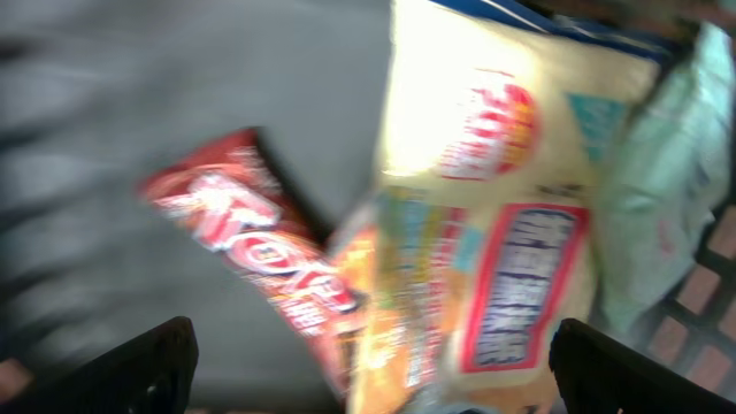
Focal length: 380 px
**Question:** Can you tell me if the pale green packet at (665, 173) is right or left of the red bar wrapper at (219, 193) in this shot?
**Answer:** right

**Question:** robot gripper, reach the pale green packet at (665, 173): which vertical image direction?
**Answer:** up

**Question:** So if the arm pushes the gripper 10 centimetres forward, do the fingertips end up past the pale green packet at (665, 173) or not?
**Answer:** yes

